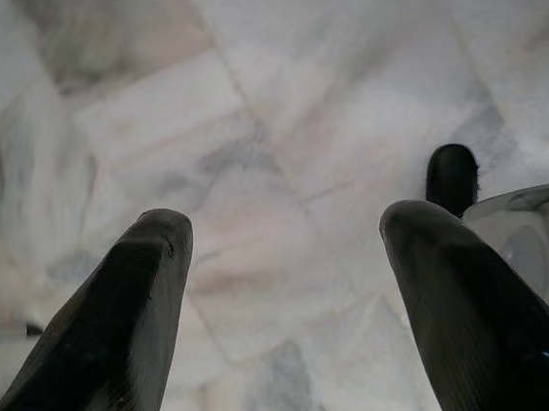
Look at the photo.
I need to know: is the spot at pixel (143,257) nearer the camera than the spot at pixel (261,344) is?
A) No B) Yes
B

Give me the range from the camera to the spot at pixel (372,342).
A) 116.2 cm B) 65.3 cm
B

Need depth of the spot at pixel (482,111) from the camera.
A) 57.3 cm B) 40.0 cm C) 82.0 cm
A

Compared with the spot at pixel (399,88), is the spot at pixel (103,232) closer to the camera?
A) Yes B) No
B

Is the spot at pixel (384,165) less than 33 cm from the camera?
A) No B) Yes
A

What's the length of the vector from the spot at pixel (261,344) to the spot at pixel (384,165)?
A) 37.1 cm B) 79.7 cm
A

